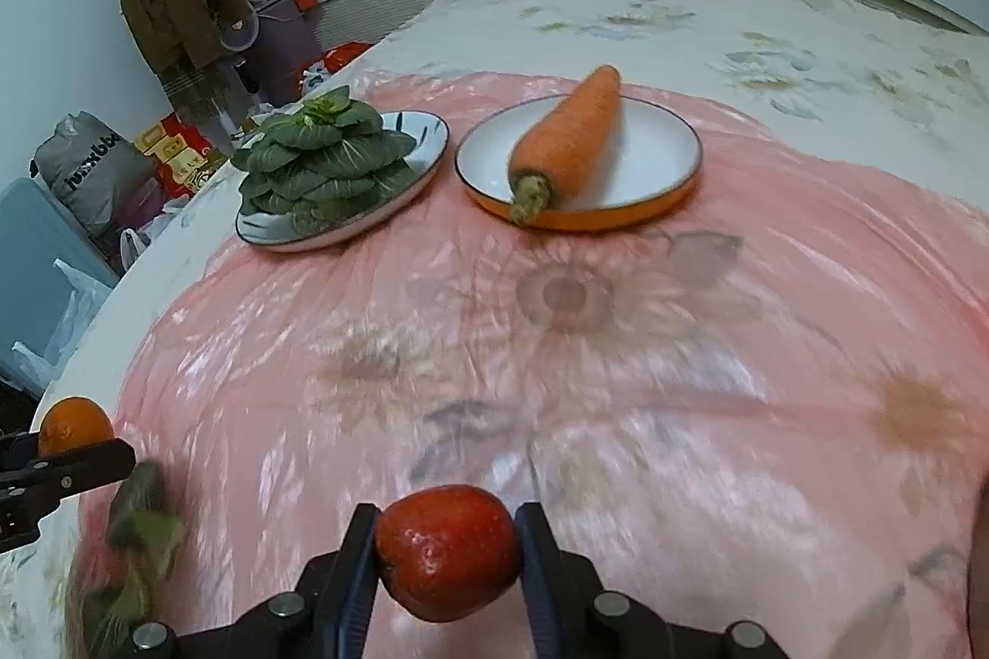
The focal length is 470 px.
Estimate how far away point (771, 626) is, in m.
0.12
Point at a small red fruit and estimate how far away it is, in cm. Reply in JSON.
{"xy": [445, 544], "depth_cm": 9.8}
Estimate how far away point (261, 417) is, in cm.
24.0
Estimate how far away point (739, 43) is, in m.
0.36
